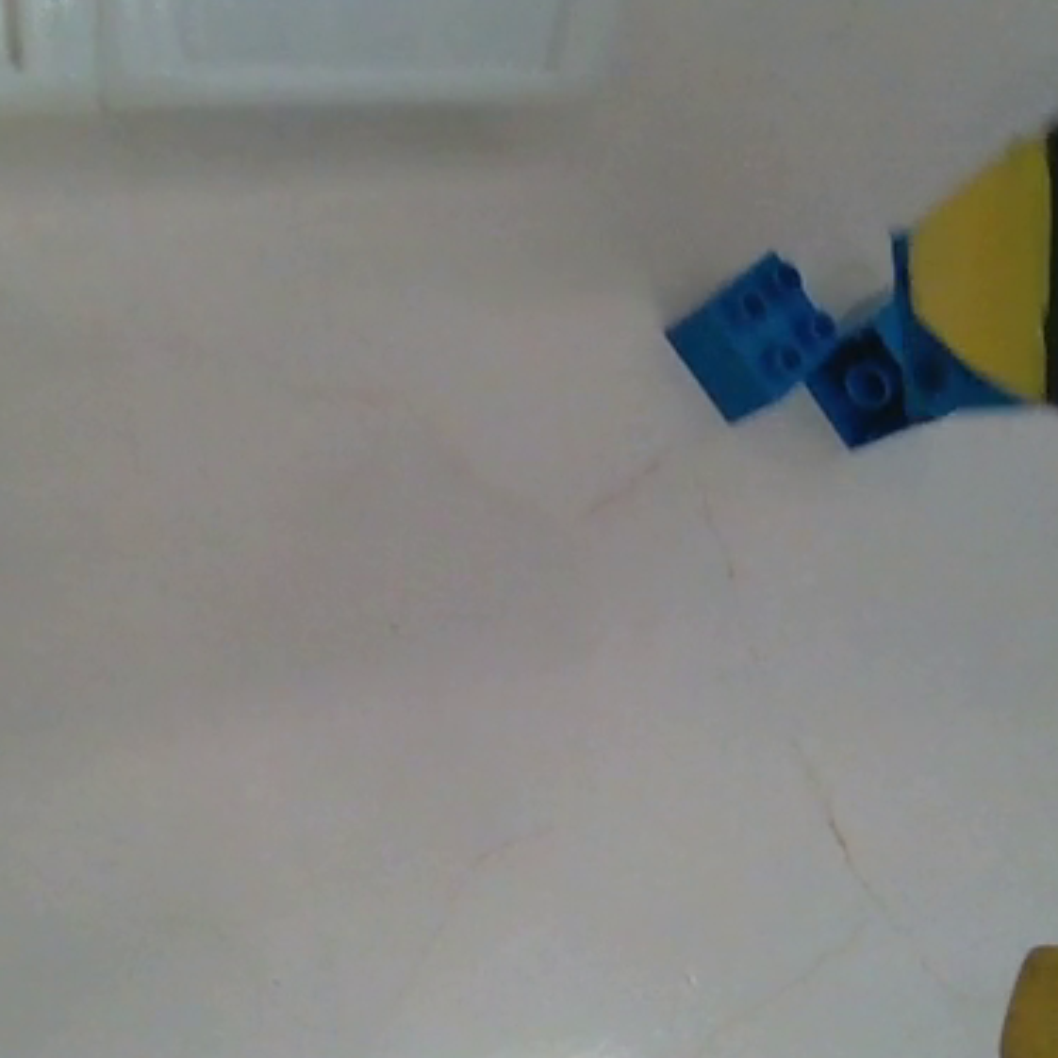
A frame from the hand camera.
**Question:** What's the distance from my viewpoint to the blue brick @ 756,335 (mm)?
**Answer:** 287mm

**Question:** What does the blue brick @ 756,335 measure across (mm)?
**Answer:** 36mm

